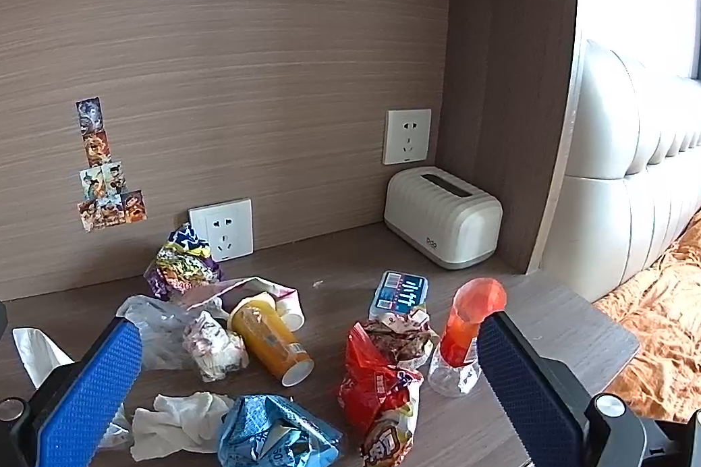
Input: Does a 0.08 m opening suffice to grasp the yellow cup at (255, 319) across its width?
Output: yep
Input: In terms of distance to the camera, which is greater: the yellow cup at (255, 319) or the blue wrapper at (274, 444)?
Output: the yellow cup
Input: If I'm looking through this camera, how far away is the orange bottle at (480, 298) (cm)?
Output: about 33.7 cm
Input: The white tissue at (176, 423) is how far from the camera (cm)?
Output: about 28.5 cm
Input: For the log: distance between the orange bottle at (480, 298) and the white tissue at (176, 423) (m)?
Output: about 0.276 m
